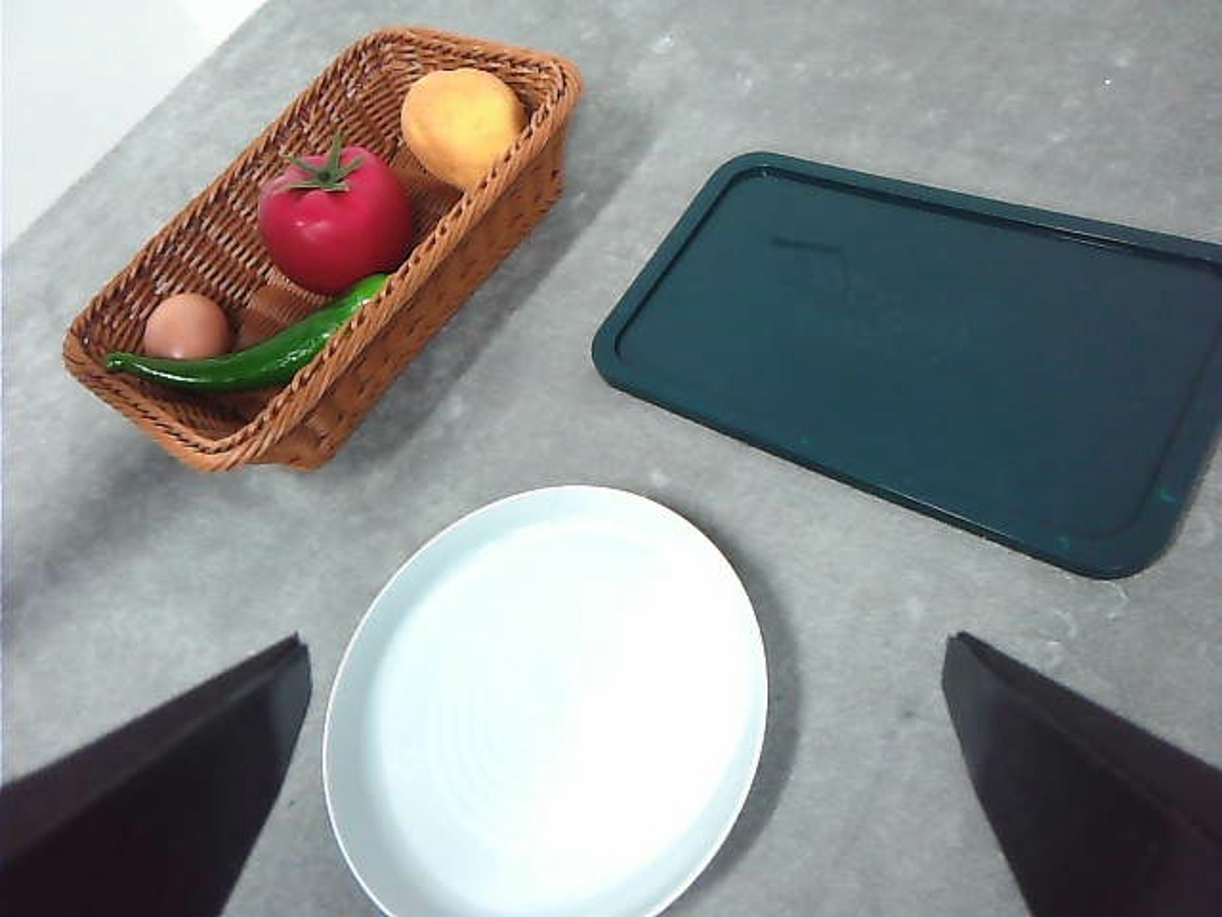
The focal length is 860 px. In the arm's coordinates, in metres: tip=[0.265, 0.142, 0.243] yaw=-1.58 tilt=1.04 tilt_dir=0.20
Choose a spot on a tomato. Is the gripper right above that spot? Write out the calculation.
Tomato: pixel (337, 209)
Going straight down, the gripper lands at: (836, 912)
Offset right in the image ≈ -0.204 m
Offset up in the image ≈ 0.325 m
Image right, in the arm's axes = (cos(yaw), sin(yaw)) = (cos(-1.58), sin(-1.58)) = (-0.009, -1.000)
Image up, in the arm's axes = (-sin(yaw), cos(yaw)) = (1.000, -0.009)
Move = offset right · image right + offset up · image up = -0.204 · (-0.009, -1.000) + 0.325 · (1.000, -0.009) = (0.327, 0.201) m
Goal = tip + move = (0.265, 0.142) + (0.327, 0.201) = (0.592, 0.343) m
Distance to move = √(0.327² + 0.201²) = 0.384 m
Lined up (within 0.02 m)? 0.384 ≥ 0.02, so no
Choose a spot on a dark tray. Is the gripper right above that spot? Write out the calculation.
Dark tray: pixel (1003, 367)
Going straight down, the gripper lands at: (836, 912)
Offset right in the image ≈ 0.099 m
Offset up in the image ≈ 0.201 m
Image right, in the arm's axes = (cos(yaw), sin(yaw)) = (cos(-1.58), sin(-1.58)) = (-0.009, -1.000)
Image up, in the arm's axes = (-sin(yaw), cos(yaw)) = (1.000, -0.009)
Move = offset right · image right + offset up · image up = 0.099 · (-0.009, -1.000) + 0.201 · (1.000, -0.009) = (0.200, -0.101) m
Goal = tip + move = (0.265, 0.142) + (0.200, -0.101) = (0.465, 0.041) m
Distance to move = √(0.200² + (-0.101)²) = 0.224 m
Lined up (within 0.02 m)? 0.224 ≥ 0.02, so no
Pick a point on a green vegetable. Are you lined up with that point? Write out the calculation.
Green vegetable: pixel (273, 362)
Going straight down, the gripper lands at: (836, 912)
Offset right in the image ≈ -0.251 m
Offset up in the image ≈ 0.262 m
Image right, in the arm's axes = (cos(yaw), sin(yaw)) = (cos(-1.58), sin(-1.58)) = (-0.009, -1.000)
Image up, in the arm's axes = (-sin(yaw), cos(yaw)) = (1.000, -0.009)
Move = offset right · image right + offset up · image up = -0.251 · (-0.009, -1.000) + 0.262 · (1.000, -0.009) = (0.264, 0.249) m
Goal = tip + move = (0.265, 0.142) + (0.264, 0.249) = (0.529, 0.391) m
Distance to move = √(0.264² + 0.249²) = 0.363 m
Lined up (within 0.02 m)? 0.363 ≥ 0.02, so no
